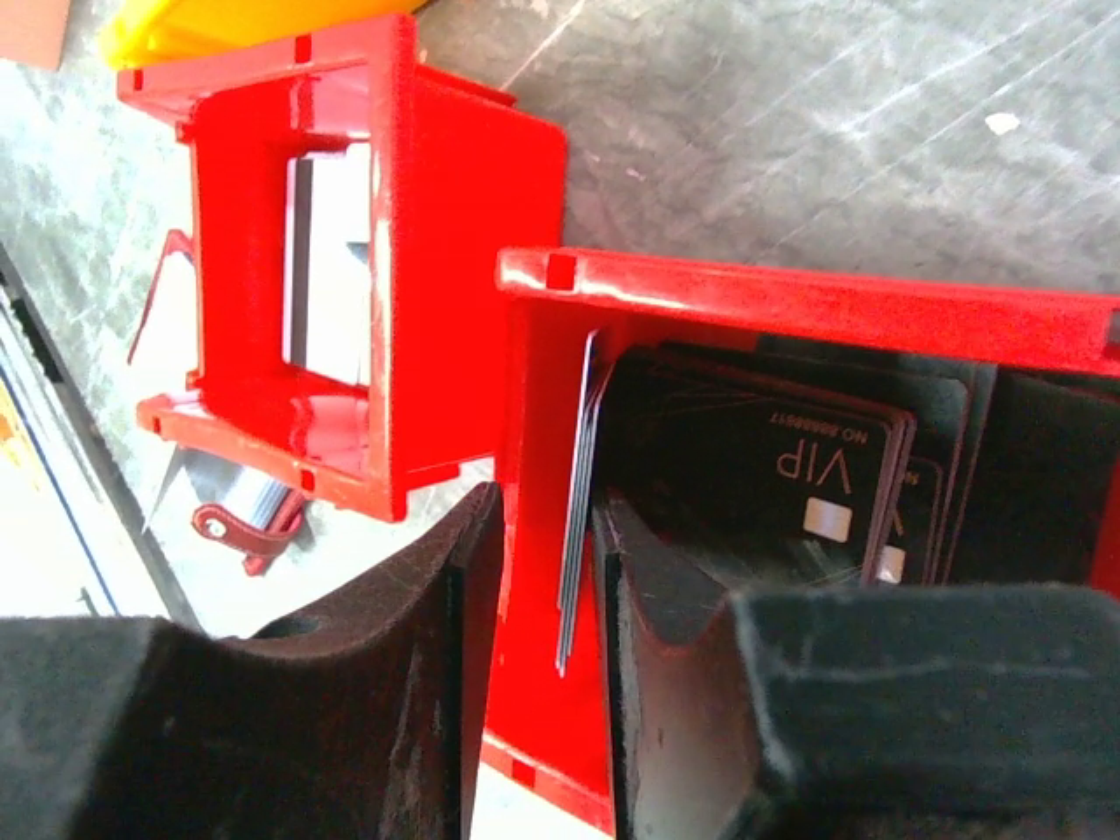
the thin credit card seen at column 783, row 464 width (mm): 38
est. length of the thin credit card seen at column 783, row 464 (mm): 72
